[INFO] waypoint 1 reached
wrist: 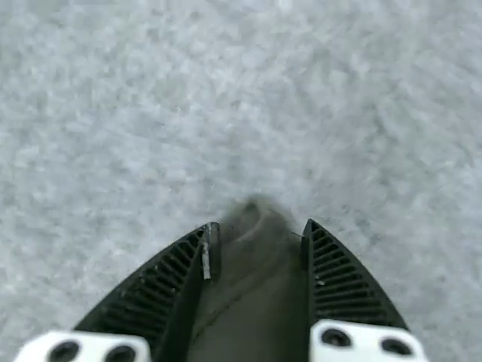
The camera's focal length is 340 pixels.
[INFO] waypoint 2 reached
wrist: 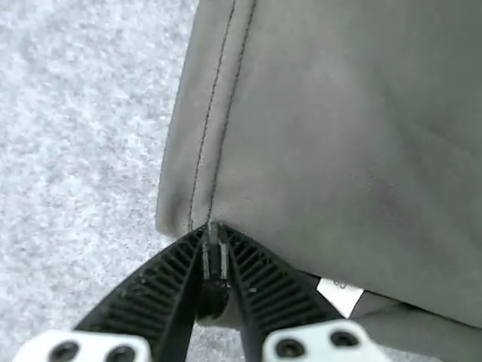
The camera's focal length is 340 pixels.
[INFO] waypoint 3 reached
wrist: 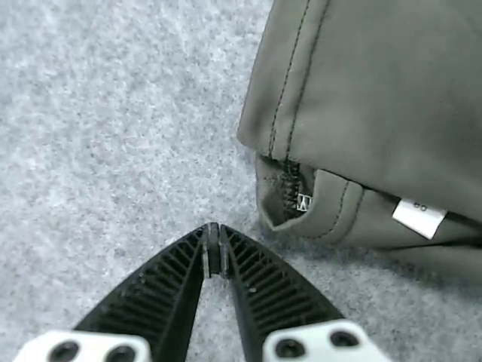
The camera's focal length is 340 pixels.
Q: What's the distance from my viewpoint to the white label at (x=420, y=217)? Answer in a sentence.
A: The camera is 11.8 cm from the white label at (x=420, y=217).
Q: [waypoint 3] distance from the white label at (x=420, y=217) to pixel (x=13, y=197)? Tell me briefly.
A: Just about 15.2 cm.
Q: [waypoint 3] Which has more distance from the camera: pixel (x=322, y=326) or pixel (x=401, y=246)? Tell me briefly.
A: Farther: pixel (x=401, y=246)
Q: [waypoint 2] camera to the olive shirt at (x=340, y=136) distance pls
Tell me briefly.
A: Somewhere near 12.1 cm.
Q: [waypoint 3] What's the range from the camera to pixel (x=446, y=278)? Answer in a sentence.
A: It's 13.0 cm away.
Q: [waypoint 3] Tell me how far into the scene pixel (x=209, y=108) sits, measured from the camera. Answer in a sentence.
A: It's roughly 13.0 cm from the lens.
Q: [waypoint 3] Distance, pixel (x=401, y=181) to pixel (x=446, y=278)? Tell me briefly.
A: Straight line: 4.6 cm.
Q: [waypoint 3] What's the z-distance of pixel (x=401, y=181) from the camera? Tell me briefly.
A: Depth: 11.7 cm.
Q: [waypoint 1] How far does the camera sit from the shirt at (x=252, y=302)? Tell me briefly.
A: 12.2 cm from the camera.
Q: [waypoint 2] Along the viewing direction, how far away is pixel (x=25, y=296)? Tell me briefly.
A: 13.7 cm from the camera.
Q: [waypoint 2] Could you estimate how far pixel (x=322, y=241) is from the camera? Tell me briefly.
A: Somewhere near 12.3 cm.
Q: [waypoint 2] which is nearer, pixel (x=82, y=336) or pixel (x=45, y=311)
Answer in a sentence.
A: Pretty sure it's pixel (x=82, y=336).
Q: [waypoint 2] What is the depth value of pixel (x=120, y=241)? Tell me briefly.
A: 13.2 cm.
